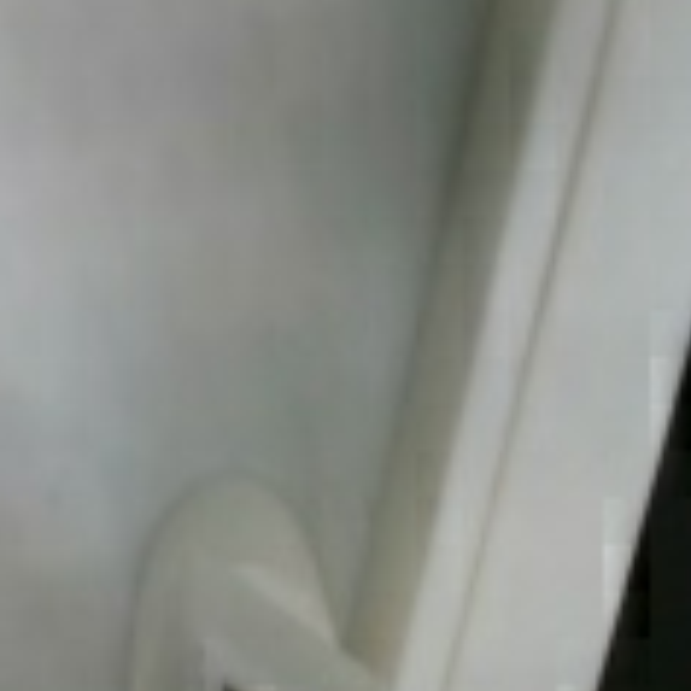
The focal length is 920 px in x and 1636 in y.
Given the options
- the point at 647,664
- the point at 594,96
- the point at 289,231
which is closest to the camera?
the point at 594,96

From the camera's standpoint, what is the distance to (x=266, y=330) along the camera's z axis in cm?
15.0

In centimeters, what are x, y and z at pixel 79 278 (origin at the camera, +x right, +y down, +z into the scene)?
(-4.2, -0.6, 14.3)

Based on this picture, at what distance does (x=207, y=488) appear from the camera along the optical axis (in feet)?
0.491

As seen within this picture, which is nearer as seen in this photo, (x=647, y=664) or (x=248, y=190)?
(x=248, y=190)

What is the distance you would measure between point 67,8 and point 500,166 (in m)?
0.066

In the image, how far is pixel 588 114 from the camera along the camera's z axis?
0.421 ft

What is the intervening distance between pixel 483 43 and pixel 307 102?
0.028 meters

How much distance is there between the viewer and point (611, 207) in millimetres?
130

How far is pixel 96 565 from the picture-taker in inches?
5.86

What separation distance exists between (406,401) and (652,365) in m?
0.038

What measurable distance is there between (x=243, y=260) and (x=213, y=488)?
0.022 m

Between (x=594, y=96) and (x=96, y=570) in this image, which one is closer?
(x=594, y=96)

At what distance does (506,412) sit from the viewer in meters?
0.132

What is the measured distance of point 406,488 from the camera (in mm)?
146

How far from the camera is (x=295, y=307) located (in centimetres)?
15.0

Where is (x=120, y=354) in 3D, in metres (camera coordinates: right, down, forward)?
(-0.036, 0.001, 0.146)

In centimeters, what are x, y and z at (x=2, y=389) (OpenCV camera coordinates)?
(-5.5, 0.4, 14.3)

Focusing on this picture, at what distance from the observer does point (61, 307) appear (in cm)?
14.3

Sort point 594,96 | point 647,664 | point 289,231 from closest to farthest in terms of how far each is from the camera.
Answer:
point 594,96 < point 289,231 < point 647,664

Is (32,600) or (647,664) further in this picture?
(647,664)

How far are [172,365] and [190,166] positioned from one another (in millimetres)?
18

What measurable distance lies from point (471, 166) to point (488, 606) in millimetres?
38
